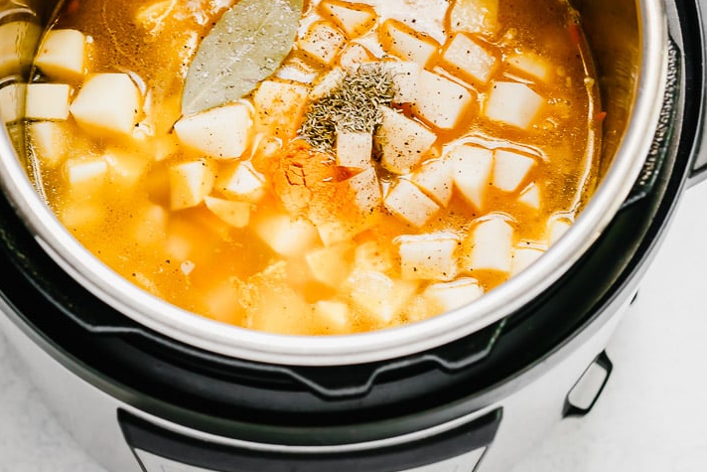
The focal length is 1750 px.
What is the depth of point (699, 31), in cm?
59.2
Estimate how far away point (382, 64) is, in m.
0.673
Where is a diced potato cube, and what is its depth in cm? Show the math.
Location: (217, 130)
Endpoints: (175, 134), (251, 128)
Apparent span = √((251 − 175)² + (134 − 128)²) = 76 px
Actual span ≈ 2.9 cm
Distance from the camera = focal length × actual span / apparent span = 1750 × 2.9 / 76 = 66.8 cm
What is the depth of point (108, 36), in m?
0.689
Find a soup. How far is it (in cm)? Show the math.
Location: (314, 99)
Endpoints: (28, 94), (596, 104)
Apparent span = √((596 − 28)² + (104 − 94)²) = 568 px
Actual span ≈ 21.8 cm
Distance from the camera = focal length × actual span / apparent span = 1750 × 21.8 / 568 = 67.2 cm
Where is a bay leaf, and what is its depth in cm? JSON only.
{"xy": [245, 45], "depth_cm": 67.9}
